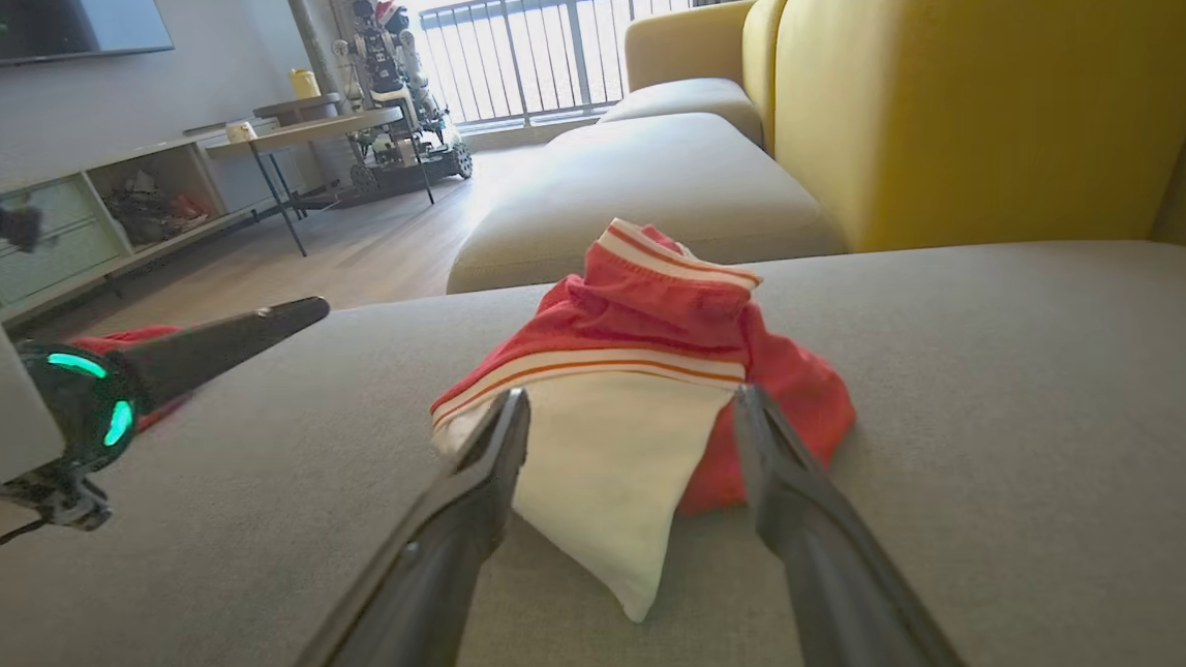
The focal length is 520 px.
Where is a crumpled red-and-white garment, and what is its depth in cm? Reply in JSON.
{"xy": [664, 308], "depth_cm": 24.4}
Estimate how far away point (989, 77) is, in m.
0.462
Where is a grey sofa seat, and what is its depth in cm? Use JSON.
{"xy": [1046, 412], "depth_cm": 24.2}
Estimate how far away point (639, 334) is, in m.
0.256
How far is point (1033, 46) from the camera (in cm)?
43.8
